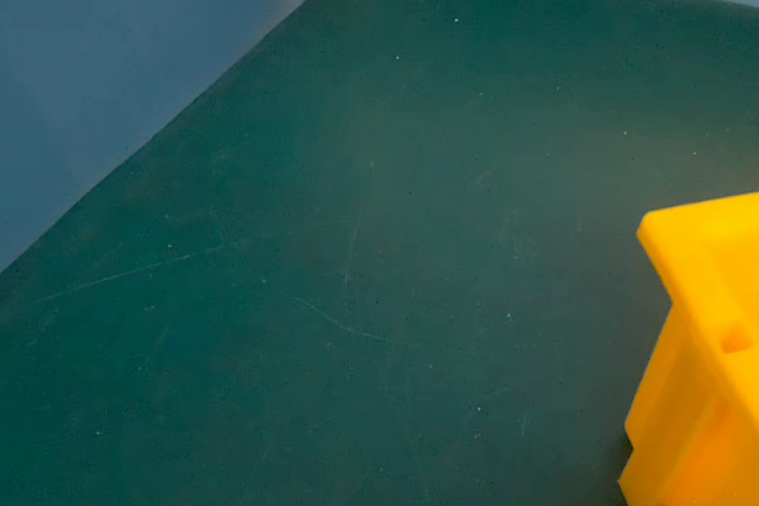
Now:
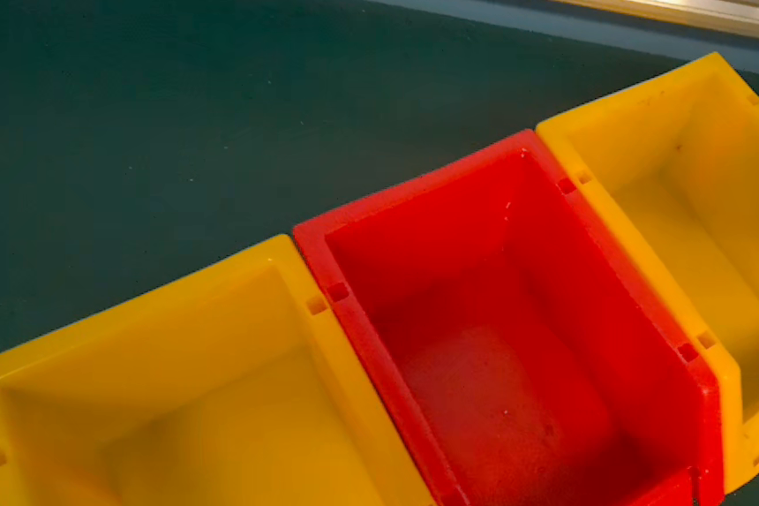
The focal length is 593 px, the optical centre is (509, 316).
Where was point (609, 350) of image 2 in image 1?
out of view
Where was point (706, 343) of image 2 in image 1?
out of view
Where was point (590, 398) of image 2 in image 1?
out of view
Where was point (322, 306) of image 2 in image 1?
out of view
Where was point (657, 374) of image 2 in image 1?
out of view
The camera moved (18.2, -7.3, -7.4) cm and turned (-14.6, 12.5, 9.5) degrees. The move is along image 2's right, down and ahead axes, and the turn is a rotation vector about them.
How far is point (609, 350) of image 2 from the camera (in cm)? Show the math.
Same point in image 1: out of view, so can't triangulate
Estimated depth ~ 27.8 cm
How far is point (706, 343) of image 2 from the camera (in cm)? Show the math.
Same point in image 1: out of view, so can't triangulate
Estimated depth ~ 23.8 cm
